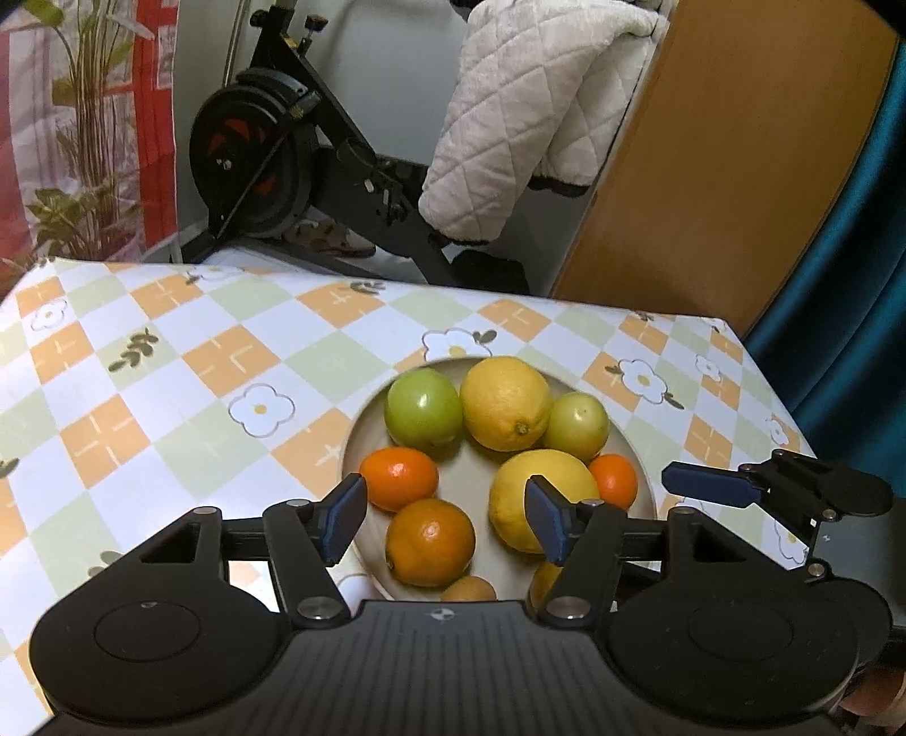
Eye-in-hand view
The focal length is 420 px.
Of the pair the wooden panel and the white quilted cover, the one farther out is the white quilted cover.
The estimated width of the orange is 4.2 centimeters.
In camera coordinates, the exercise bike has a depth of 88.9 centimeters.
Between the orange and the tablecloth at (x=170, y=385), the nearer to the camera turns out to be the orange.
